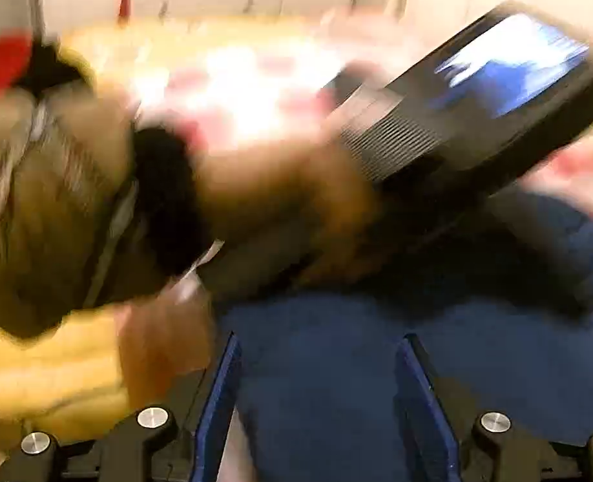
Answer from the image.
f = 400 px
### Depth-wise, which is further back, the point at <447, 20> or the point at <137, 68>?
the point at <447, 20>

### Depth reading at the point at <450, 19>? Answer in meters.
1.393 m

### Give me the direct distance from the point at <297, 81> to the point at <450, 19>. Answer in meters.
1.363 m

